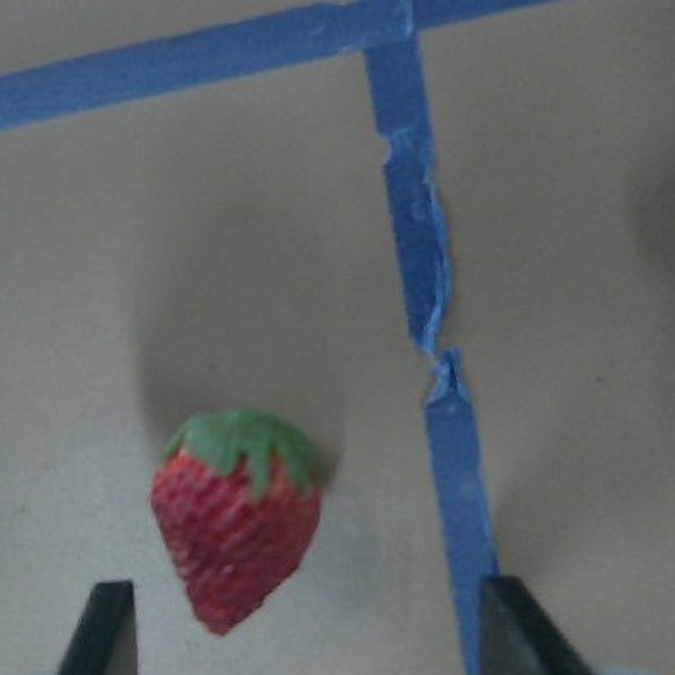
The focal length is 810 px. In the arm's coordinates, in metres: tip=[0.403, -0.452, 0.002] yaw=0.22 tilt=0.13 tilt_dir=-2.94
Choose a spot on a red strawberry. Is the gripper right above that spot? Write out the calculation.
Red strawberry: pixel (235, 490)
Going straight down, the gripper lands at: (307, 601)
Gap right in the image ≈ -0.012 m
Gap up in the image ≈ 0.028 m
Image right, in the arm's axes = (cos(yaw), sin(yaw)) = (cos(0.22), sin(0.22)) = (0.976, 0.218)
Image up, in the arm's axes = (-sin(yaw), cos(yaw)) = (-0.218, 0.976)
Move = gap right × image right + gap up × image up = -0.012 × (0.976, 0.218) + 0.028 × (-0.218, 0.976) = (-0.018, 0.025) m
Goal = tip + move = (0.403, -0.452) + (-0.018, 0.025) = (0.385, -0.427) m
Distance to move = √((-0.018)² + 0.025²) = 0.031 m
Lined up (within 0.02 m)? 0.031 ≥ 0.02, so no
